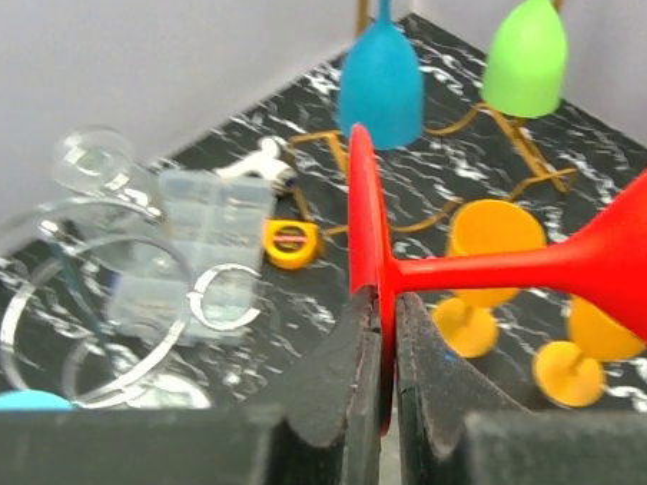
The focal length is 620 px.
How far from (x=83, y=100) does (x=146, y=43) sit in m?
0.092

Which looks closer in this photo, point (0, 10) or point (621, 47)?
point (0, 10)

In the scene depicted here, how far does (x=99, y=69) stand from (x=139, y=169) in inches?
9.16

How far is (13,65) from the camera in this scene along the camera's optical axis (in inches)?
23.85

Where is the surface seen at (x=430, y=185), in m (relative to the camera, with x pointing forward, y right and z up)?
(0.799, 0.141, 0.075)

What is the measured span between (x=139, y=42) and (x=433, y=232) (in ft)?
1.298

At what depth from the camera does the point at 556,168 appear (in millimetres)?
823

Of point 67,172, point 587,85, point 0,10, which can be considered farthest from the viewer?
point 587,85

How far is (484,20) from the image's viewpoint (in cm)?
94.0

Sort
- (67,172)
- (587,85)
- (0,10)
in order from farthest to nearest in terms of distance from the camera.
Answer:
1. (587,85)
2. (0,10)
3. (67,172)

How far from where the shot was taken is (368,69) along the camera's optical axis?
1.771ft

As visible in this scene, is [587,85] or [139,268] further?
[587,85]

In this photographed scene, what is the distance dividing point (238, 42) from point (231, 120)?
109 millimetres

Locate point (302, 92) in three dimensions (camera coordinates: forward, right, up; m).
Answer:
(0.899, -0.028, 0.217)

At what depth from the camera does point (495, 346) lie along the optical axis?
658mm

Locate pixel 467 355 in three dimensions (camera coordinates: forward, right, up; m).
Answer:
(0.650, 0.154, -0.121)

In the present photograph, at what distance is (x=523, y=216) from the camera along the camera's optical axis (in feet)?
1.826

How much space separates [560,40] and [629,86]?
0.323 metres

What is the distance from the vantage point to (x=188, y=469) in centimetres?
3.3

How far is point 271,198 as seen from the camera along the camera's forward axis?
732mm

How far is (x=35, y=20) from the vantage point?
1.948 feet

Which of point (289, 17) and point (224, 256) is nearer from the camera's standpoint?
point (224, 256)

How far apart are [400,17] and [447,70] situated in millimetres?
149
